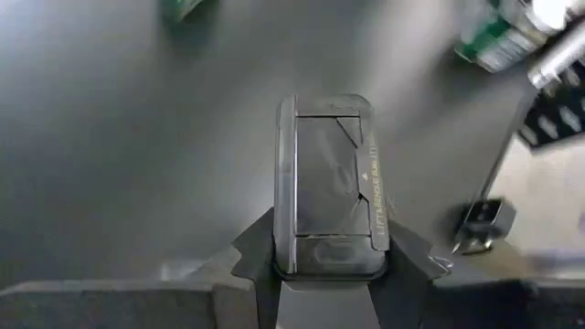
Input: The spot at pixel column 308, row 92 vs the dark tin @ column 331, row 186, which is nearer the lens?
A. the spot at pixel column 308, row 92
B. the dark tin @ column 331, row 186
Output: B
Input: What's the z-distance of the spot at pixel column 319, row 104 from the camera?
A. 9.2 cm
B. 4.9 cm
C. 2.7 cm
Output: A
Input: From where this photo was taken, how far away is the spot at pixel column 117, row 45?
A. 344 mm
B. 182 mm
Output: A
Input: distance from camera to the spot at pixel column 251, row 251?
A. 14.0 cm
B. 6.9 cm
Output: B
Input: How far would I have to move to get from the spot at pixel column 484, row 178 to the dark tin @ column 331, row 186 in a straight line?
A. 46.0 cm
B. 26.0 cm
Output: A
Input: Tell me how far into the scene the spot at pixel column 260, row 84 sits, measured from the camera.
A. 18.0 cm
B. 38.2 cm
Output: B
